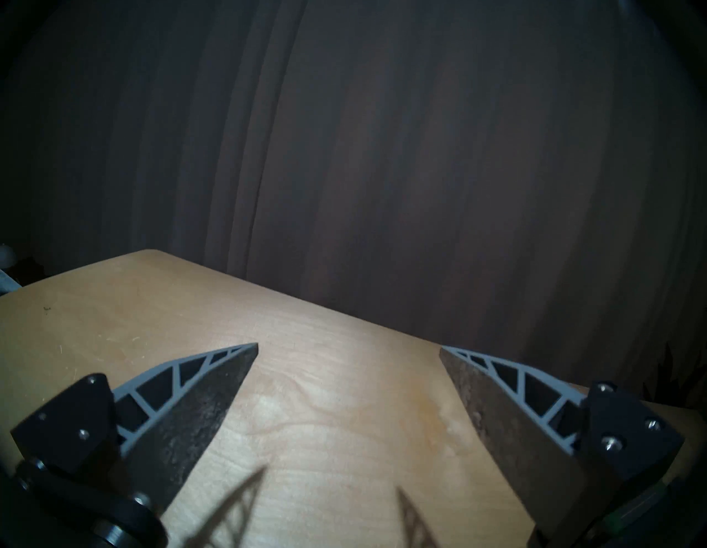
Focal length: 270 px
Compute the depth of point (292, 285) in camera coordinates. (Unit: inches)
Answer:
Roughly 38.7 in from the viewpoint.
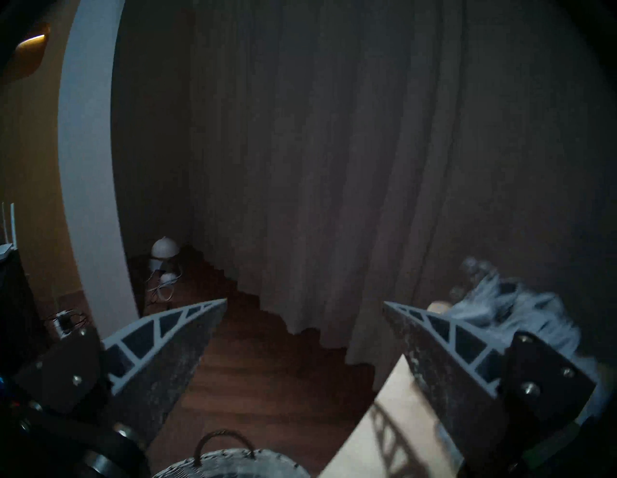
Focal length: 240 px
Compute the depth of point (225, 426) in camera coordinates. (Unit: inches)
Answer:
Roughly 28.7 in from the viewpoint.
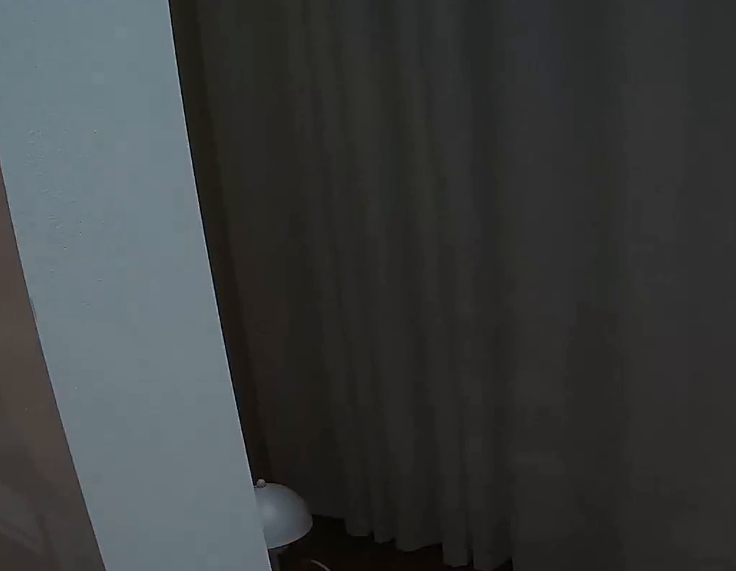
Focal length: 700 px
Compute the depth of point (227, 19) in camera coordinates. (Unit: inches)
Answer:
Roughly 67.4 in from the viewpoint.
